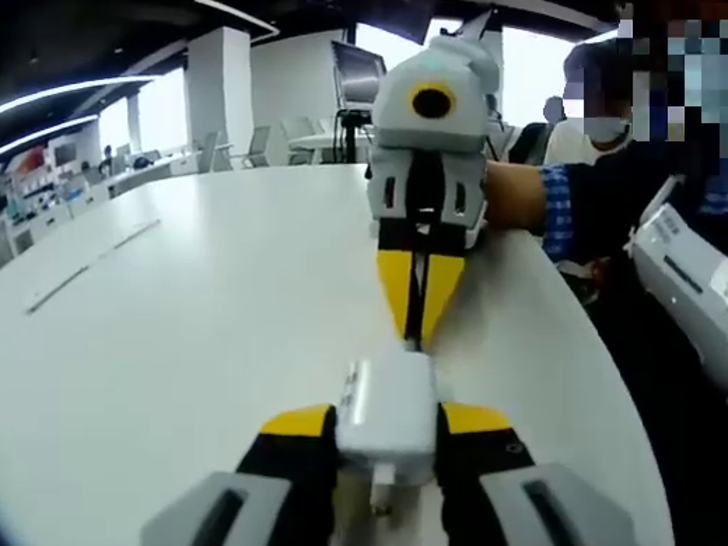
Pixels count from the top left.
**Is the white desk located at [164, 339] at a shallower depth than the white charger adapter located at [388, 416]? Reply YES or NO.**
NO

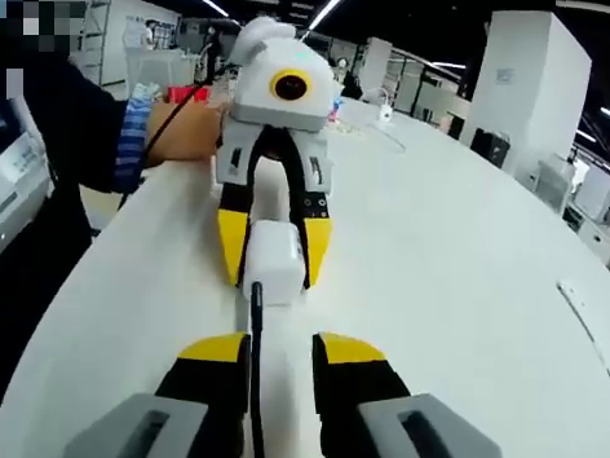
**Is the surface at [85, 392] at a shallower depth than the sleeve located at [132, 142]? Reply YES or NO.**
YES

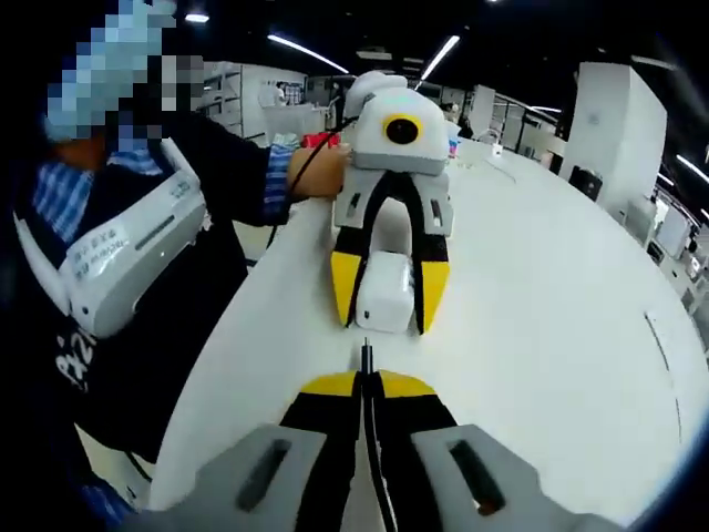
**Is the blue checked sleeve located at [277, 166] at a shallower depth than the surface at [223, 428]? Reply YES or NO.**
NO

